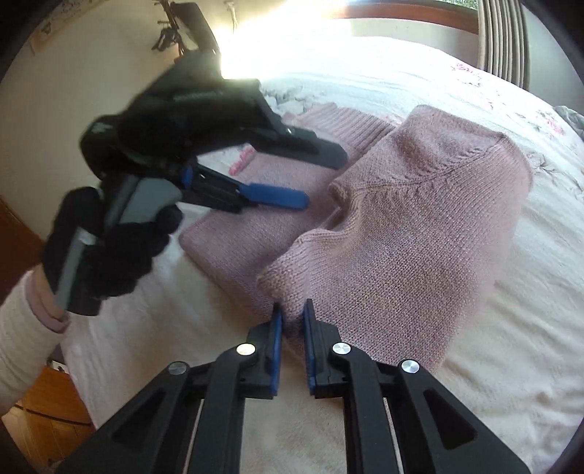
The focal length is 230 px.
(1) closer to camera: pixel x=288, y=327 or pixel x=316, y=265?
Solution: pixel x=288, y=327
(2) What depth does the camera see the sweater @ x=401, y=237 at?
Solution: 152 mm
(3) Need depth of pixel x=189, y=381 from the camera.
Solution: 64 mm
